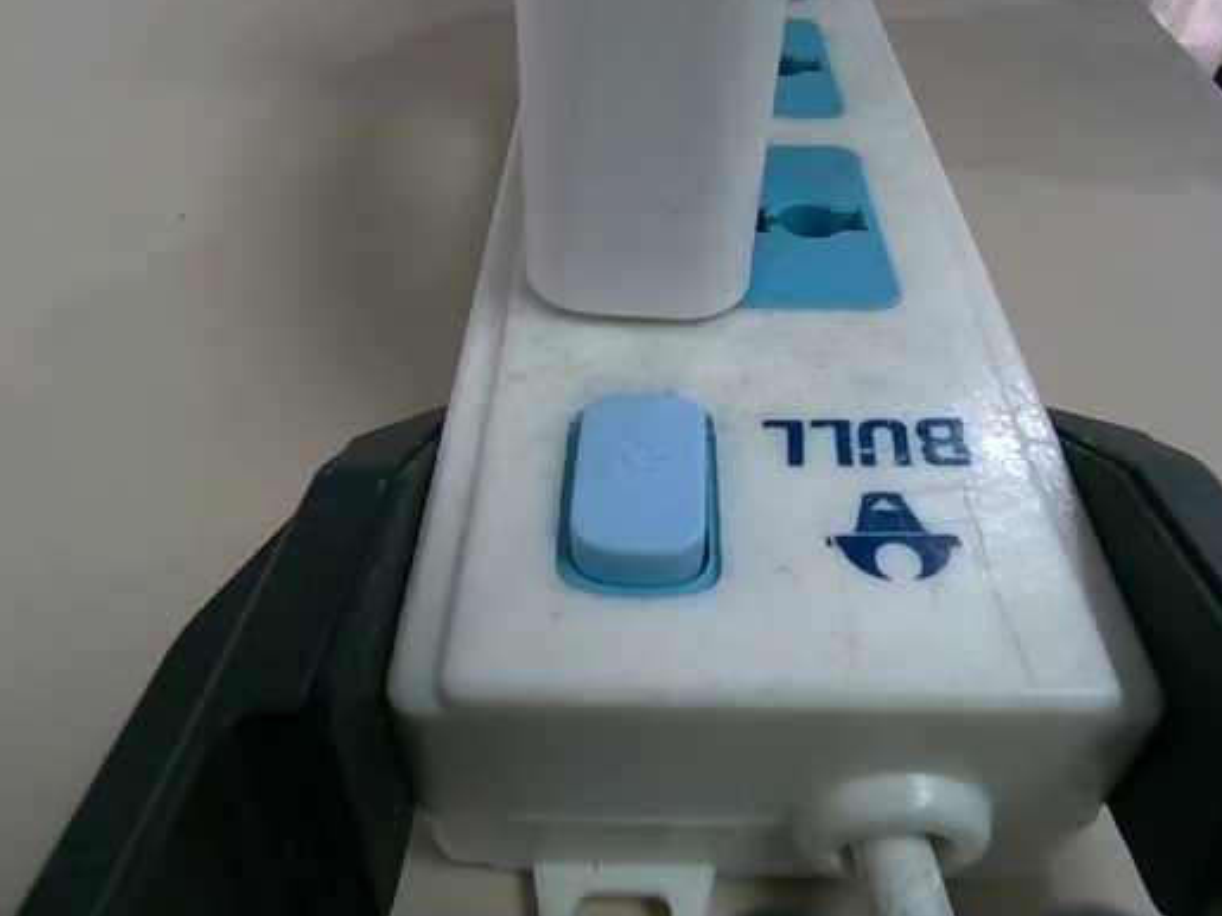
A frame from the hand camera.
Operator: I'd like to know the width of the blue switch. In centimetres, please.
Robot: 1.2 cm
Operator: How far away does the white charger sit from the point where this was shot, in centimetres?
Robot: 7.6 cm
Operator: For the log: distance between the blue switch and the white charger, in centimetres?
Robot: 3.5 cm
